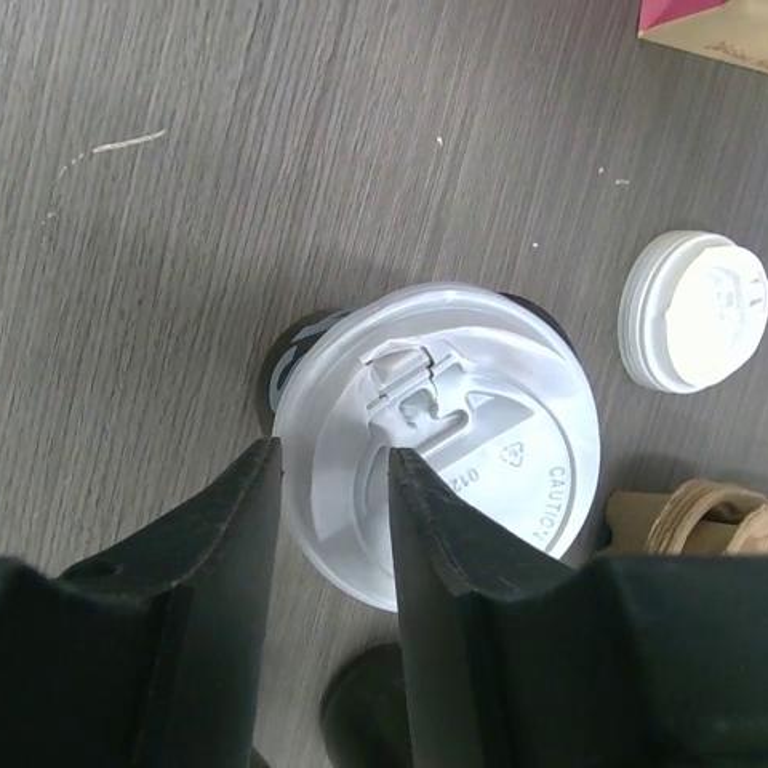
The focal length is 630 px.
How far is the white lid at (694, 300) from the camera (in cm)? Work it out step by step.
True size ~ 8.5 cm
Endpoints: (694, 232), (694, 391)
Size in pixels = 391 - 232 = 159 px
Distance = focal length * true size / size in pixels = 630 * 8.5 / 159 = 33.7 cm
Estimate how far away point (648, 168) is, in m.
0.327
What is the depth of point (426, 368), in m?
0.149
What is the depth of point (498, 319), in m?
0.155
